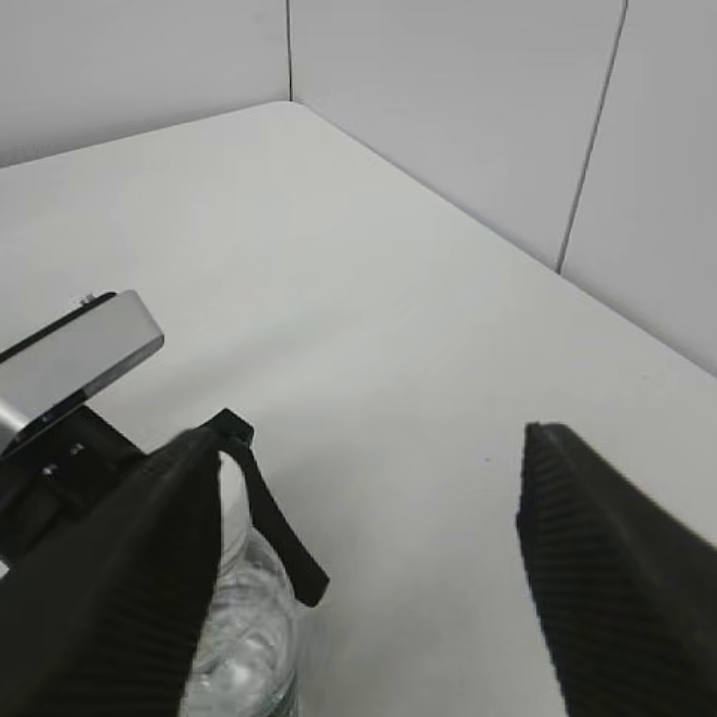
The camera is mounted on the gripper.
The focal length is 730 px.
Input: What lateral offset separates the bottle seen at (253,629) from the gripper's fingertips, in meters?
Output: 0.038 metres to the left
Input: As seen by the hand camera, should the hand move up or down to line up on the bottle seen at (253,629)?
Output: Down
Input: How far does the hand need to go straight ahead to be even with the bottle seen at (253,629), in meters?
Output: 0.075 metres
